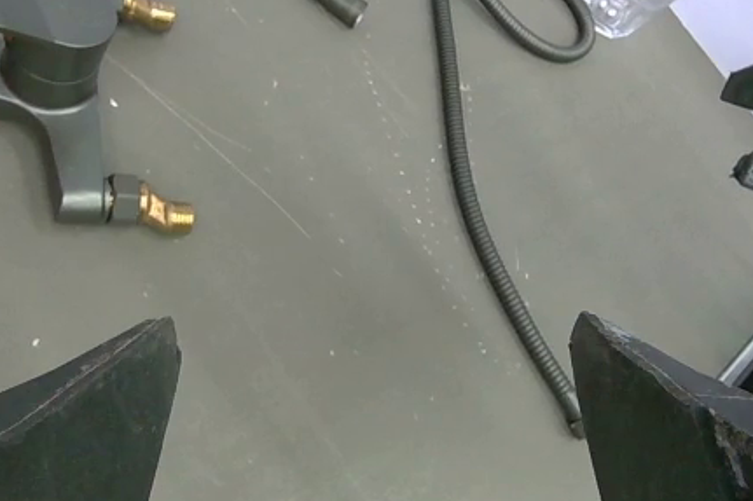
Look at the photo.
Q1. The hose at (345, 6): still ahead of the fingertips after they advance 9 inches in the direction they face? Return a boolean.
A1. true

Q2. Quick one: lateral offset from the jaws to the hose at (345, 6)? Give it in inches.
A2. left by 0.9

